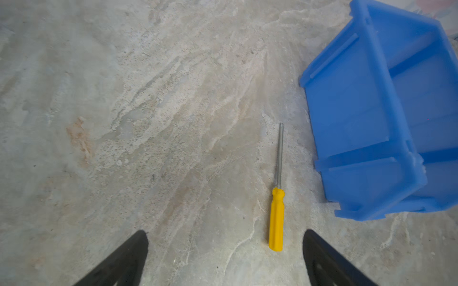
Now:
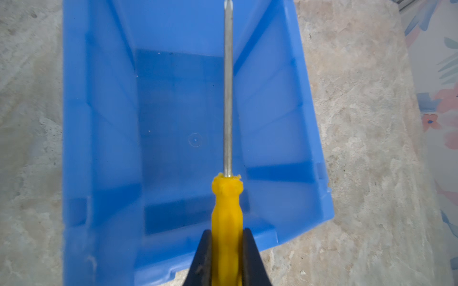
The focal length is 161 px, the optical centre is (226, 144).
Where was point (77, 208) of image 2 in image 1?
[407, 146]
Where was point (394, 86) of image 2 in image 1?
out of view
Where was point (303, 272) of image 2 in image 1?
[433, 252]
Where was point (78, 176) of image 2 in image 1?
[402, 131]
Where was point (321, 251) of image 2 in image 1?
[443, 238]
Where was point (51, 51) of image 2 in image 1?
[262, 73]
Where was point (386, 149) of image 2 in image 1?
out of view
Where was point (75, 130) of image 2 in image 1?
[394, 110]
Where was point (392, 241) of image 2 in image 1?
out of view
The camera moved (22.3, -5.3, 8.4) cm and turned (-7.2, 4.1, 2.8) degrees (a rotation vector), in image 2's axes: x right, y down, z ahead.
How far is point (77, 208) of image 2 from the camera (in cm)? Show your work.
Same point in image 1: (407, 146)
Lens distortion: small
Corrected for the turn = (407, 146) rotated by (7.2, -4.1, -2.8) degrees = (384, 118)
Parallax in x = 384 − 77 = 307 px
Pixels from centre = 384 − 226 = 158 px
Depth = (focal length × move right − pixels from centre × move ahead) ÷ parallax = (161 × 22.3 − 158 × 8.4) ÷ 307 = (3590.3 − 1327.2) ÷ 307 = 2263.1 ÷ 307 = 7.4 cm
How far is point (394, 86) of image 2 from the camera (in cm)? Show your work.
Same point in image 1: out of view, so can't triangulate
Estimated depth ≈ 36.0 cm
